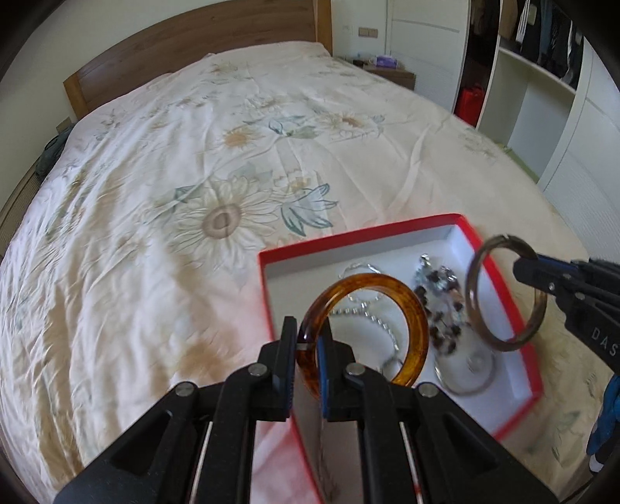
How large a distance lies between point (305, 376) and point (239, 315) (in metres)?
0.110

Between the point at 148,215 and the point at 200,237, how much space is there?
109 mm

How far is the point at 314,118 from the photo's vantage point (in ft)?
1.282

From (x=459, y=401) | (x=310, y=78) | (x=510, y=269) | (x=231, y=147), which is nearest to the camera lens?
(x=459, y=401)

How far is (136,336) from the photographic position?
0.614ft

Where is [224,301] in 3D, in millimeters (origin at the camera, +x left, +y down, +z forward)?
(74, 37, 205)

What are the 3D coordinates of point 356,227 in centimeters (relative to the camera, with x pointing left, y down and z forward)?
(-5.0, -3.4, 23.8)

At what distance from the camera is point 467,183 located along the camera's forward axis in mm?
263

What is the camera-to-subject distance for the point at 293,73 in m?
0.679

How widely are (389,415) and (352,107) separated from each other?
1.730 ft

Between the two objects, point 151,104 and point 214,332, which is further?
point 151,104

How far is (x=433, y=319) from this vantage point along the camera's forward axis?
18.3 centimetres

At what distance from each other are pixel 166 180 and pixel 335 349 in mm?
362

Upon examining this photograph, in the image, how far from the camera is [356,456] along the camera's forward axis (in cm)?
12.9

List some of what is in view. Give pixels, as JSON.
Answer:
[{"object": "amber bangle", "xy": [411, 330]}]

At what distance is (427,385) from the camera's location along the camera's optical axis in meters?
0.066

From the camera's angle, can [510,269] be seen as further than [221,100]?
No

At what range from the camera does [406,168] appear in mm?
285
